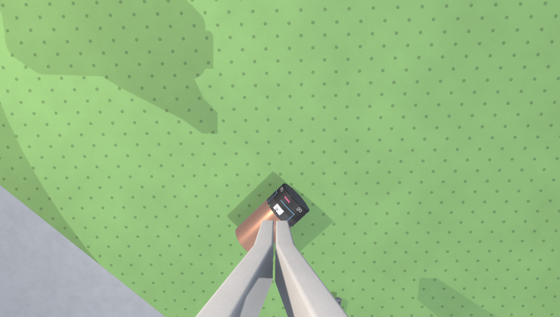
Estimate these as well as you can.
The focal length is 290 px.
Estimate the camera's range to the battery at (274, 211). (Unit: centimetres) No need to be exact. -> It's about 24 cm away.
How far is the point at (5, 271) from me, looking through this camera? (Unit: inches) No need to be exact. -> Somewhere near 52 in.
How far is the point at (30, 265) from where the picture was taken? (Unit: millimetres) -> Somewhere near 1317 mm.
